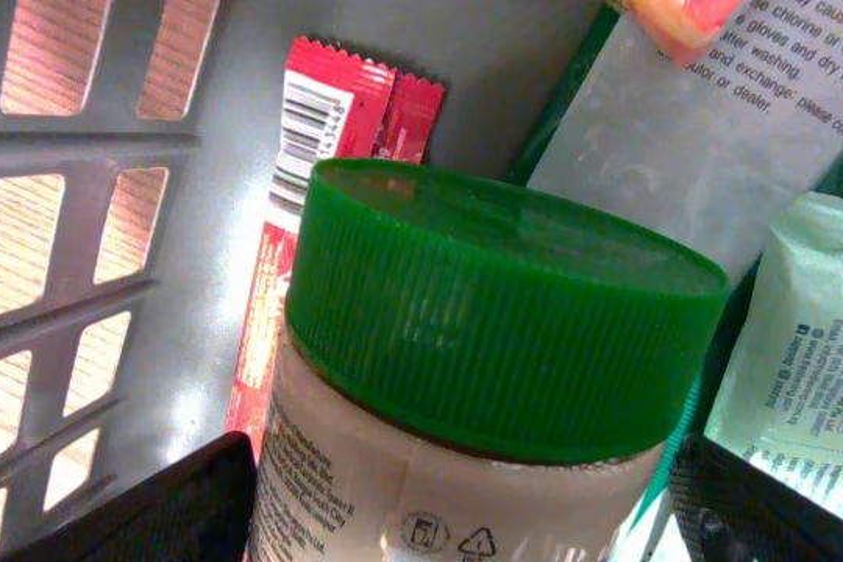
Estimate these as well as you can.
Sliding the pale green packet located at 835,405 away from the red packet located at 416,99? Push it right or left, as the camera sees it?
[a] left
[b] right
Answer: [b] right
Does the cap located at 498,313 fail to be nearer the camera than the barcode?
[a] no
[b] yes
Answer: [a] no
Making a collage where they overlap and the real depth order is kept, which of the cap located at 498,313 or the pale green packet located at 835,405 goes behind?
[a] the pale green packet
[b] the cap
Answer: [a] the pale green packet
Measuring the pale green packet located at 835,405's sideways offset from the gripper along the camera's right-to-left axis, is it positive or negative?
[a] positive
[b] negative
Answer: [b] negative
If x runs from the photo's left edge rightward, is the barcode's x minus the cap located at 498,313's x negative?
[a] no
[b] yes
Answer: [b] yes
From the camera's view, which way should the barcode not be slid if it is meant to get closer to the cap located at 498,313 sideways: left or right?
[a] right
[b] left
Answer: [b] left
